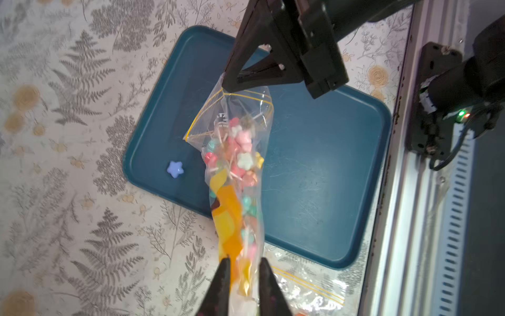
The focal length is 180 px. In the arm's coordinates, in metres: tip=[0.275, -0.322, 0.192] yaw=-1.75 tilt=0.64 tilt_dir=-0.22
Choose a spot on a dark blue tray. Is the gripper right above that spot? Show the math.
Dark blue tray: pixel (330, 133)
Going straight down, the gripper lands at: (242, 220)
Offset right in the picture ~ 0.146 m
Offset up in the picture ~ 0.131 m
Picture right, in the arm's axes = (cos(yaw), sin(yaw)) = (cos(-1.75), sin(-1.75)) = (-0.178, -0.984)
Picture up, in the arm's axes = (-sin(yaw), cos(yaw)) = (0.984, -0.178)
Move = offset right * picture right + offset up * picture up = 0.146 * (-0.178, -0.984) + 0.131 * (0.984, -0.178) = (0.103, -0.167) m
New position = tip + move = (0.275, -0.322) + (0.103, -0.167) = (0.378, -0.489) m
Length of the move = sqrt(0.103**2 + (-0.167)**2) = 0.196 m
Lined up (within 0.02 m)? 0.196 >= 0.02, so no
